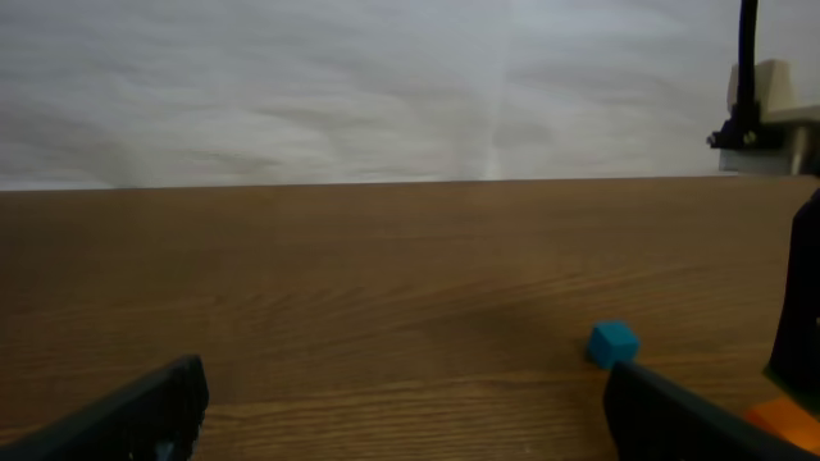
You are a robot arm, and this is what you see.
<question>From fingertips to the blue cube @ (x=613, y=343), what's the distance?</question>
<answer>0.294 m</answer>
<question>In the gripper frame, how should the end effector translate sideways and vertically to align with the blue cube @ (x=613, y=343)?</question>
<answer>right: 0.157 m / down: 0.154 m</answer>
